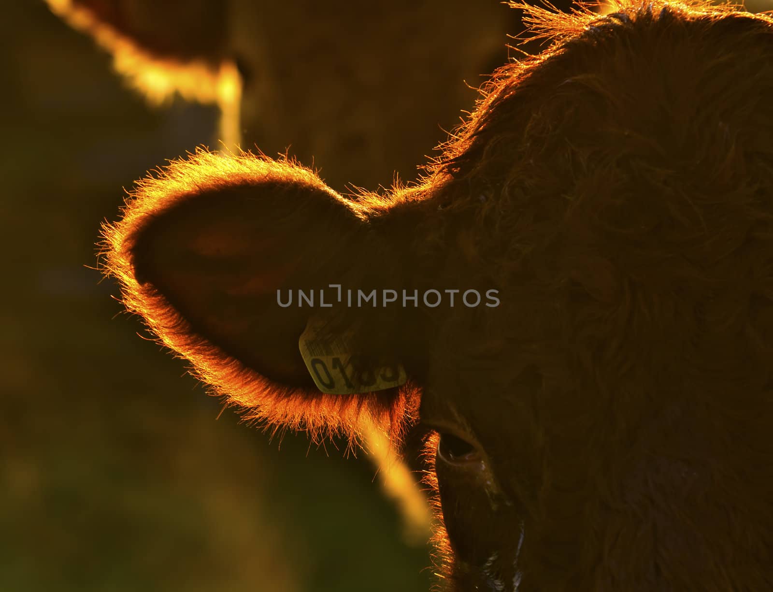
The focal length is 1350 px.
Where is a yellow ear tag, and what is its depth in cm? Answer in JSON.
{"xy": [343, 366], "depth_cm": 71.2}
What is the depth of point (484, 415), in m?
0.649
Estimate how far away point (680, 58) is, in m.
0.655
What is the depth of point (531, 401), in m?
0.633
